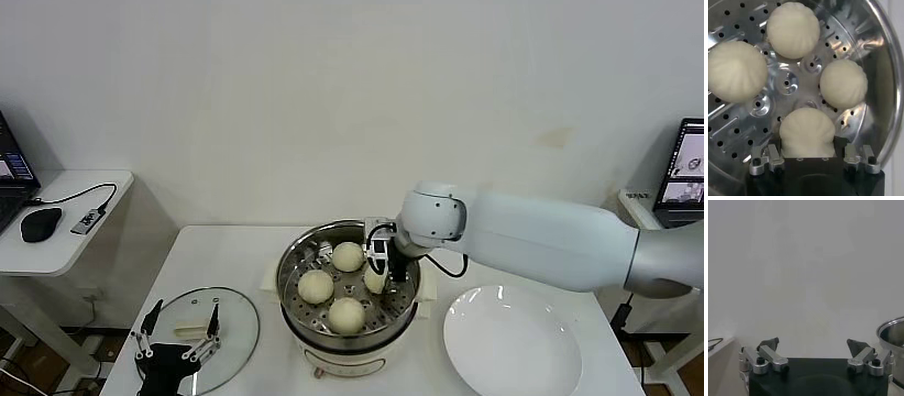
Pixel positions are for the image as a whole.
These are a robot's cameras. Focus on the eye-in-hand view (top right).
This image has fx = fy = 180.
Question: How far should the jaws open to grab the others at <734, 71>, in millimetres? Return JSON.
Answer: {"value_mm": 68}

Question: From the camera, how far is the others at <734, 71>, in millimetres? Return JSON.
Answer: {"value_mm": 187}

